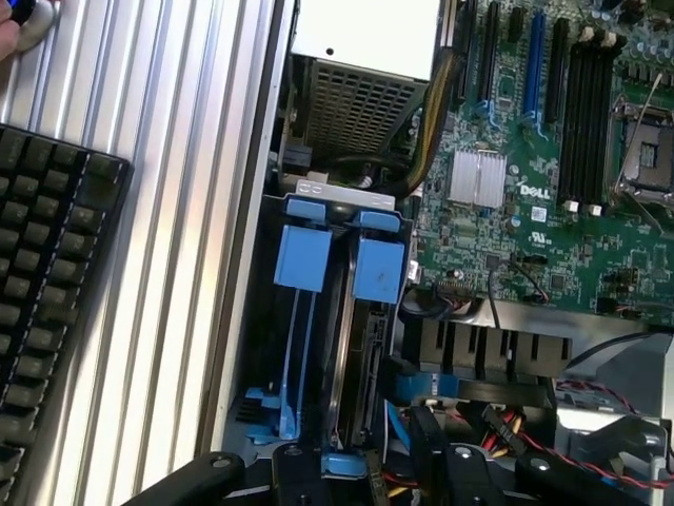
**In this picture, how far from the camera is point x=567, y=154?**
~33.8 cm

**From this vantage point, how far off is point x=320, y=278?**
~17.8 cm

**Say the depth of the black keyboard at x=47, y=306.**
~28.4 cm

